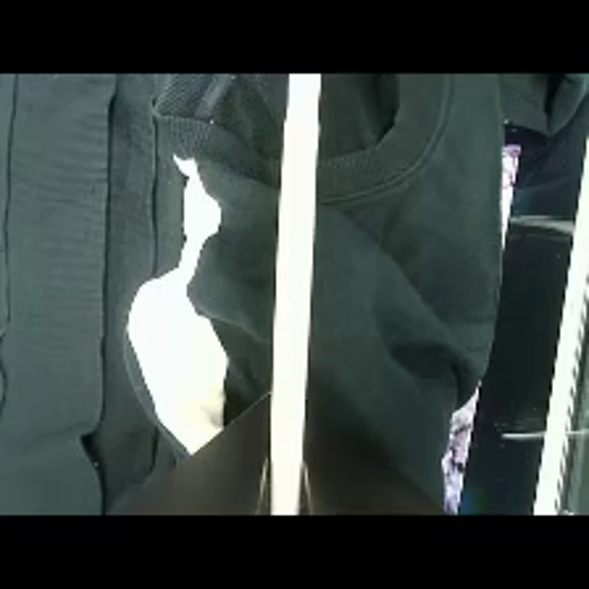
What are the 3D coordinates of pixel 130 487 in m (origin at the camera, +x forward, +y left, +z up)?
(0.277, 0.063, -0.080)

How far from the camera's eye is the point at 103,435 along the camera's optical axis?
0.923 ft

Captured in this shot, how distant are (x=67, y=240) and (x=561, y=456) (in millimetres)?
286

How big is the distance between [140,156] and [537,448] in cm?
26.7

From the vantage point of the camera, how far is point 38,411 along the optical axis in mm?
283

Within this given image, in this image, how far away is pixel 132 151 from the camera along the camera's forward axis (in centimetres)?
30.5

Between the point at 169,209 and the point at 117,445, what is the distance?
0.366ft

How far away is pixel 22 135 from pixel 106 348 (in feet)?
0.384

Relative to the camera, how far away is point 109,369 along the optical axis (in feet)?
0.939

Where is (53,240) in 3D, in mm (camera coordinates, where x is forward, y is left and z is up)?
(299, 105, 30)

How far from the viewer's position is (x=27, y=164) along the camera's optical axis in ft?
1.014

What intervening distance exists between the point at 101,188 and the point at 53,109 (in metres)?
0.050

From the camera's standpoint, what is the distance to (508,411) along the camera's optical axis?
0.356 m

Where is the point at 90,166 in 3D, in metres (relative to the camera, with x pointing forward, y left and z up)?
(0.306, 0.089, 0.067)

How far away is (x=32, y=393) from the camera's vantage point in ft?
0.933

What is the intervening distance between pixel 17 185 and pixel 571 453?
1.064 ft

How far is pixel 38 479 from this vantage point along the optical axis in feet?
0.906

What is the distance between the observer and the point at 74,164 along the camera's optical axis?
30.7cm
